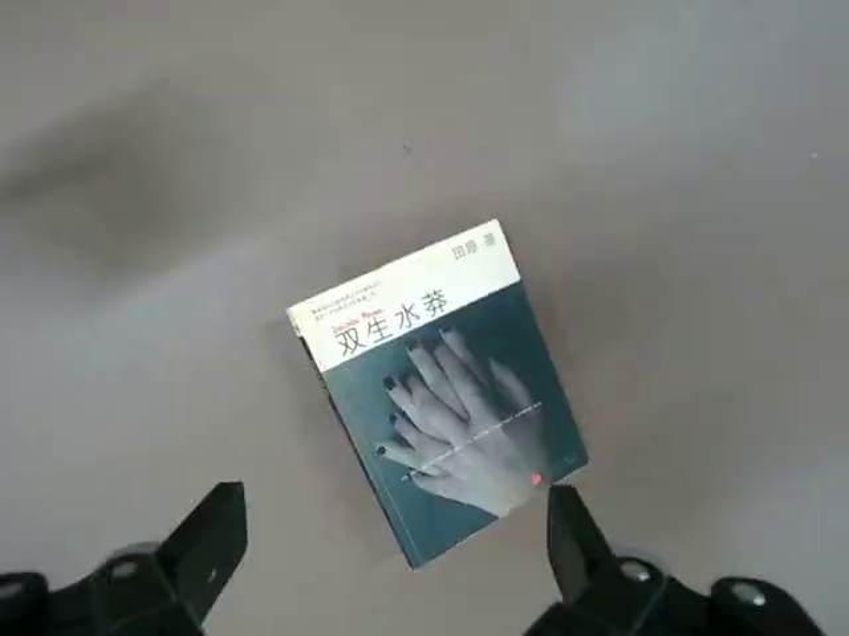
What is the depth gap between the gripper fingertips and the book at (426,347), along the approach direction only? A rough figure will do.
22 centimetres in the pointing direction.
